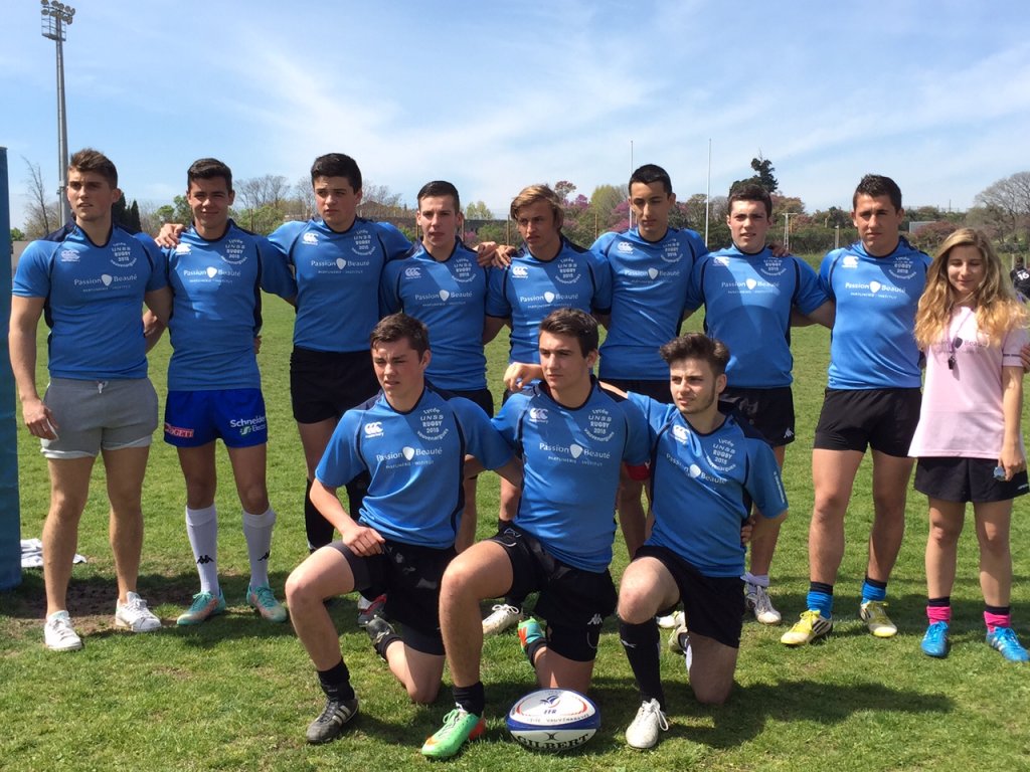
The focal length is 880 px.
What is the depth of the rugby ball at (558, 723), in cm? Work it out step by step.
Opposite edges: (505, 719), (600, 719)
True size ≈ 36.1 cm
Size in the image = 600 - 505 = 95 px
Depth = focal length · true size / size in the image = 880 · 36.1 / 95 = 334.4 cm
